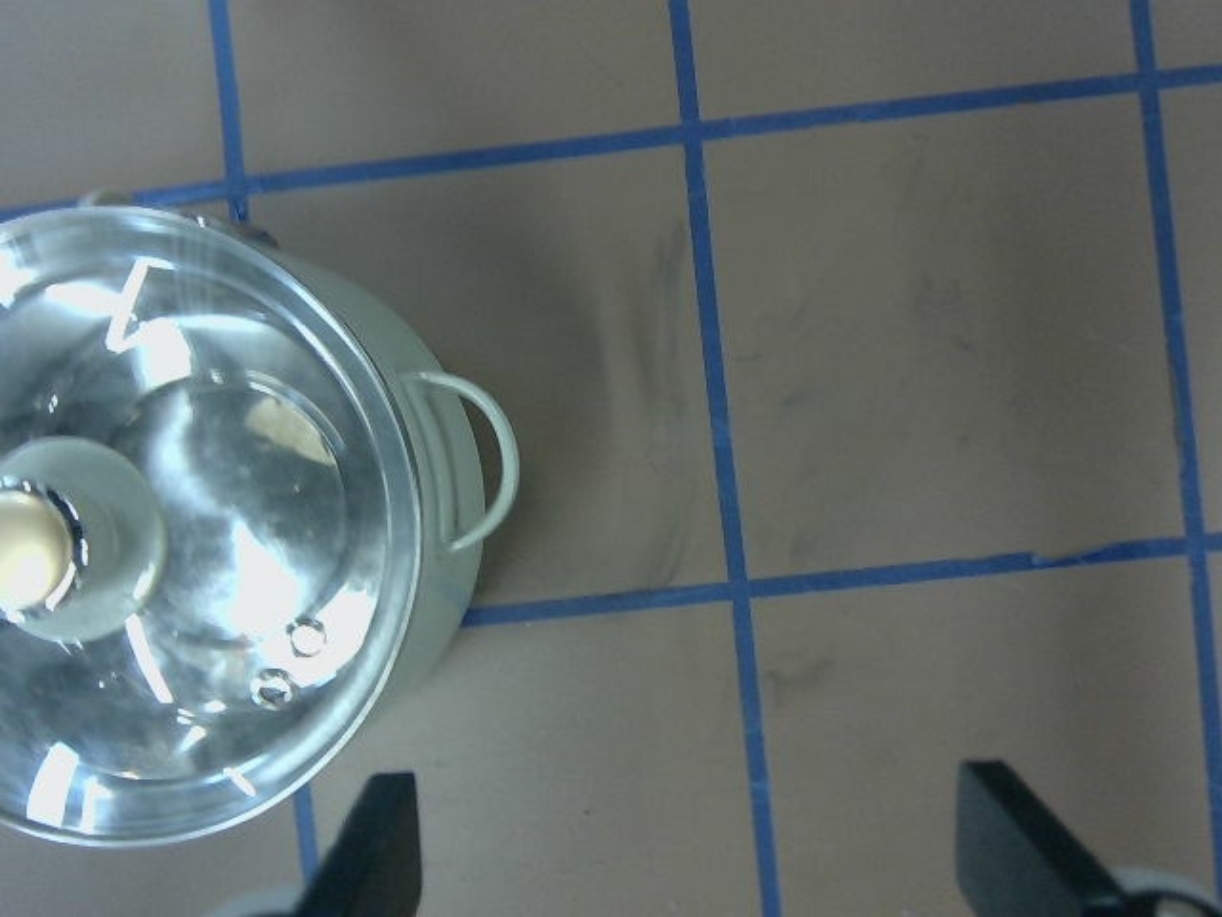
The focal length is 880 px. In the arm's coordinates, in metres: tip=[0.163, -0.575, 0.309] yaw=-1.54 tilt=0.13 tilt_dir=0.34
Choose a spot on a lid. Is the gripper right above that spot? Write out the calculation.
Lid: at (210, 497)
Spot straight below the gripper: (665, 586)
Gap right in the image: about -0.205 m
Gap up in the image: about 0.052 m
Image right, in the arm's axes = (cos(yaw), sin(yaw)) = (cos(-1.54), sin(-1.54)) = (0.031, -1.000)
Image up, in the arm's axes = (-sin(yaw), cos(yaw)) = (1.000, 0.031)
Move = gap right * image right + gap up * image up = -0.205 * (0.031, -1.000) + 0.052 * (1.000, 0.031) = (0.046, 0.207) m
New position = tip + move = (0.163, -0.575) + (0.046, 0.207) = (0.209, -0.368) m
Distance to move = sqrt(0.046^2 + 0.207^2) = 0.212 m
Lined up (within 0.02 m)? 0.212 >= 0.02, so no
